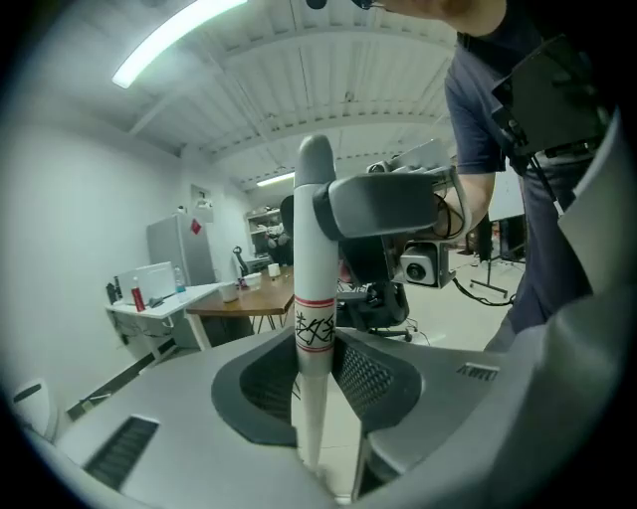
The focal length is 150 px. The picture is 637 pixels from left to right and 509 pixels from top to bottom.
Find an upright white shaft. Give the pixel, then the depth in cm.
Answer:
(314,327), 8.0 cm

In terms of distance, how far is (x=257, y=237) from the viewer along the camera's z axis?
3.771m

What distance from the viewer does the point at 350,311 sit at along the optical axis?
0.807m

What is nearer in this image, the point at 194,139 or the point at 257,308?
the point at 257,308

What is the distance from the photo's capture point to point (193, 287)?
1.078 m

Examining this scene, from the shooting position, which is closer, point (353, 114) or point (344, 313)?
point (344, 313)

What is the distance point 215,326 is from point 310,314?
4.906ft

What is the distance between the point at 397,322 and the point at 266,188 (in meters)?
4.577

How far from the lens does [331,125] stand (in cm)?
208.9

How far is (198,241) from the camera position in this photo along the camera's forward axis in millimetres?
1500

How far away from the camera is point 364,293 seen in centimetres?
77.9

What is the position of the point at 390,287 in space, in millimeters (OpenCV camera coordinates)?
(441, 217, 788)

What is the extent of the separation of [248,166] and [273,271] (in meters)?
3.099

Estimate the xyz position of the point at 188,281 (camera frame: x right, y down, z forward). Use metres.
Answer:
(-1.259, 0.324, 1.245)

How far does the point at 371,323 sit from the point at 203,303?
0.980 metres

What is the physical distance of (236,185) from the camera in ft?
11.551

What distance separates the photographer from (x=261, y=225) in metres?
3.902

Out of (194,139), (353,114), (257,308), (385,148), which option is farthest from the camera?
(385,148)
